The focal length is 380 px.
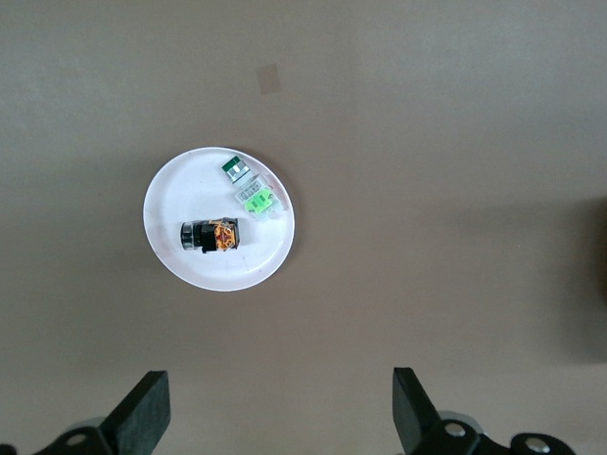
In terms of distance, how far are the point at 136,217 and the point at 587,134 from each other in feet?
1.852

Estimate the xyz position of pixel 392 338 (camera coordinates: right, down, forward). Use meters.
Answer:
(0.126, 0.158, 0.537)

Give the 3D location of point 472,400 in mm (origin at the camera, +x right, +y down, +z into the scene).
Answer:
(259, 266, 570)

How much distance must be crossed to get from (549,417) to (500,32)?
562mm

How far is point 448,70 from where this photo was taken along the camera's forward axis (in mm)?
429

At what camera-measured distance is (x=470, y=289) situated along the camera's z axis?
51.3 cm

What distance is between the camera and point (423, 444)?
0.098m

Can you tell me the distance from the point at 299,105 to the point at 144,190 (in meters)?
0.219

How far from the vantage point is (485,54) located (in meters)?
0.423

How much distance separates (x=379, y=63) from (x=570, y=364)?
0.511 m

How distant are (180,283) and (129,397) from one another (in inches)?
15.91

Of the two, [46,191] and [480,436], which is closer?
[480,436]

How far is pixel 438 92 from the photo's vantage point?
0.436m

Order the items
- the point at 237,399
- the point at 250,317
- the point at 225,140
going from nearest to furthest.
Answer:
the point at 225,140
the point at 250,317
the point at 237,399

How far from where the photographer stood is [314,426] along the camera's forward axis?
1.930 feet

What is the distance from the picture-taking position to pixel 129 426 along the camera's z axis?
0.116m

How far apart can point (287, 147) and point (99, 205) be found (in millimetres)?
251

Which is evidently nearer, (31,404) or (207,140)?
(207,140)

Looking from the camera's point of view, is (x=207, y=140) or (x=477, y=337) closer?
(x=207, y=140)

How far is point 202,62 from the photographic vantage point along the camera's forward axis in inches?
16.87

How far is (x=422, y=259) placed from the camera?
0.500 m

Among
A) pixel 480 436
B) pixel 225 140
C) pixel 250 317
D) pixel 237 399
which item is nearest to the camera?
pixel 480 436

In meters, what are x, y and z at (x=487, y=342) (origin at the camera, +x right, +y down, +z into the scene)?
(0.265, 0.167, 0.539)
